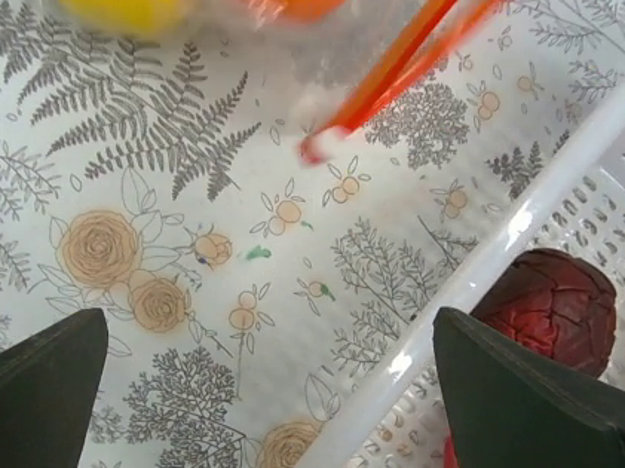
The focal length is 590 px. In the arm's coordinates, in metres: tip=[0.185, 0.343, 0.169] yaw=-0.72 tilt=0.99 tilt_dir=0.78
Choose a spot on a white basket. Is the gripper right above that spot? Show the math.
White basket: at (572, 182)
Spot straight below the gripper: (238, 317)
Offset right in the picture ≈ 0.118 m
Offset up in the picture ≈ 0.052 m
Picture right, in the arm's axes = (cos(yaw), sin(yaw)) = (cos(-0.72), sin(-0.72)) = (0.752, -0.659)
Picture up, in the arm's axes = (-sin(yaw), cos(yaw)) = (0.659, 0.752)
Move = offset right * picture right + offset up * picture up = 0.118 * (0.752, -0.659) + 0.052 * (0.659, 0.752) = (0.123, -0.039) m
New position = tip + move = (0.185, 0.343) + (0.123, -0.039) = (0.308, 0.304) m
Distance to move = sqrt(0.123^2 + (-0.039)^2) = 0.129 m
Lined up (within 0.02 m)? 0.129 >= 0.02, so no
